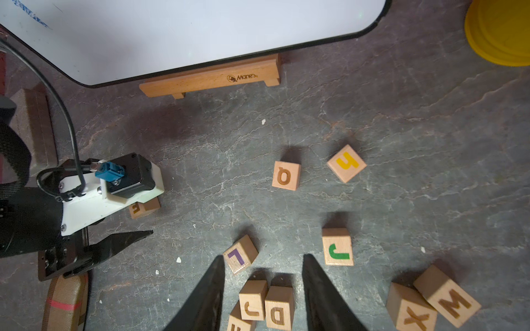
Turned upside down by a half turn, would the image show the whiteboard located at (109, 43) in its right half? yes
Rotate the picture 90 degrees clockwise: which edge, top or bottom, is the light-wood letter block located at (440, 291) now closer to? bottom
